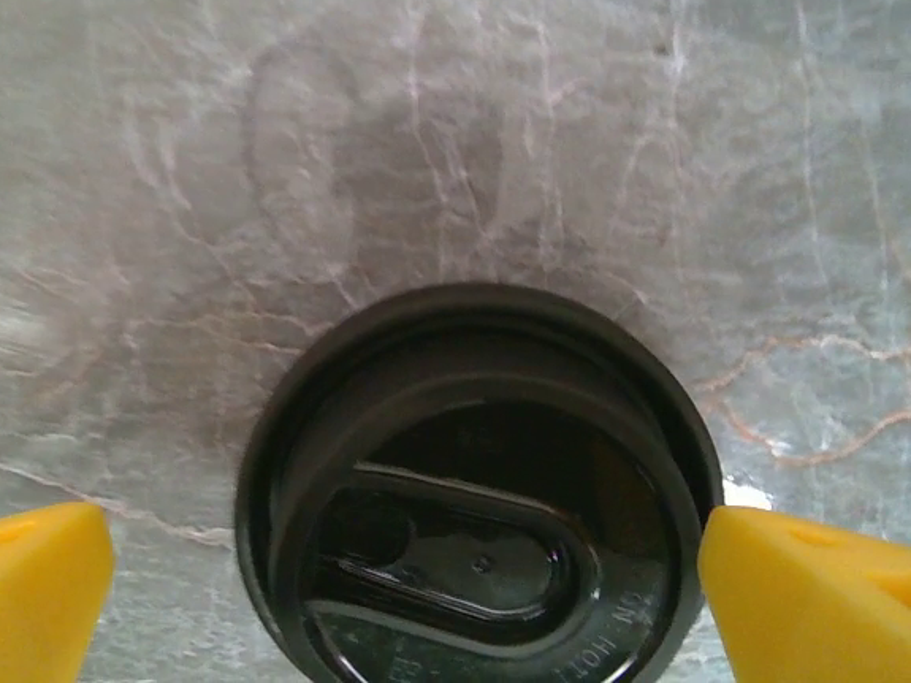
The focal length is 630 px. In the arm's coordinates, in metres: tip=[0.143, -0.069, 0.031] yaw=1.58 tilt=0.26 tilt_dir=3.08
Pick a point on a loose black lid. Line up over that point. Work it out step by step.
Loose black lid: pixel (482, 495)
Going straight down, the gripper lands at: (403, 511)
Error right in the picture: about 0.012 m
Error up in the picture: about 0.003 m
Picture right, in the arm's axes = (cos(yaw), sin(yaw)) = (cos(1.58), sin(1.58)) = (-0.009, 1.000)
Picture up, in the arm's axes = (-sin(yaw), cos(yaw)) = (-1.000, -0.009)
Move = error right * picture right + error up * picture up = 0.012 * (-0.009, 1.000) + 0.003 * (-1.000, -0.009) = (-0.003, 0.012) m
Target = tip + move = (0.143, -0.069) + (-0.003, 0.012) = (0.140, -0.057) m
Length of the move = sqrt((-0.003)^2 + 0.012^2) = 0.012 m
Lined up already (within 0.02 m)? 0.012 < 0.02, so yes
